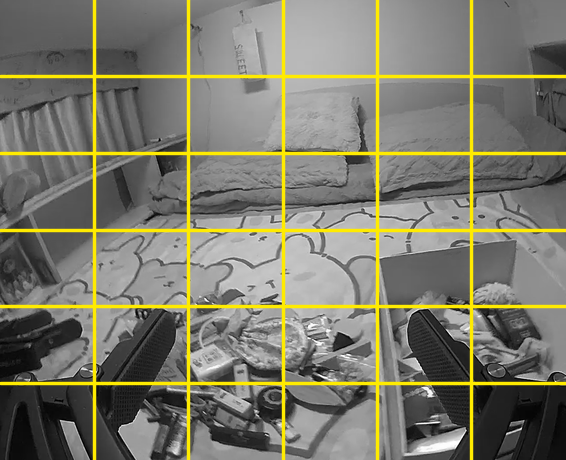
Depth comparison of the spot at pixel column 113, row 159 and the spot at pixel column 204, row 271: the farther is the spot at pixel column 113, row 159.
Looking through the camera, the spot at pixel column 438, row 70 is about 100 cm away.
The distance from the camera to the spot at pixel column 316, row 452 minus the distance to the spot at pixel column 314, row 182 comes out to -72 cm.
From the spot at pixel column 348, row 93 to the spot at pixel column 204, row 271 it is 100 cm.
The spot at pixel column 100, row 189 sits 111 cm from the camera.
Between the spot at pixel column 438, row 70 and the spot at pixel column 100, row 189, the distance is 172 cm.
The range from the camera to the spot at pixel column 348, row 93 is 113 cm.
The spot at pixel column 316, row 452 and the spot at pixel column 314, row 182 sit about 85 cm from each other.
